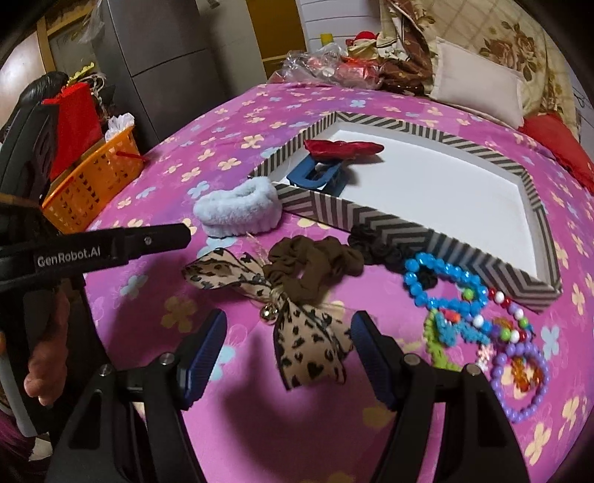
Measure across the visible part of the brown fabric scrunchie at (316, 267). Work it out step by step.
True size: about 5.1 cm
Edge pixels: (293, 236), (330, 290)
Size in the image = sqrt((330 - 293)^2 + (290 - 236)^2) = 65 px
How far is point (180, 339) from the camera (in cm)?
16.6
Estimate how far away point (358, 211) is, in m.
0.17
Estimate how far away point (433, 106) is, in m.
0.42
